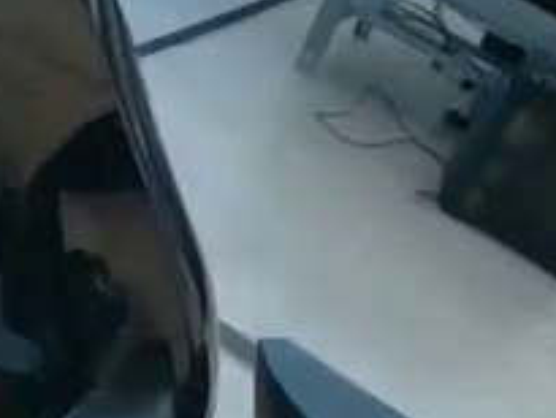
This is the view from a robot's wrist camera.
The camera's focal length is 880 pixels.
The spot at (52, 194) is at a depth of 0.13 metres.
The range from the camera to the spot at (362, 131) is 3.03 metres.
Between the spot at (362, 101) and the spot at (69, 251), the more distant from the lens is the spot at (362, 101).
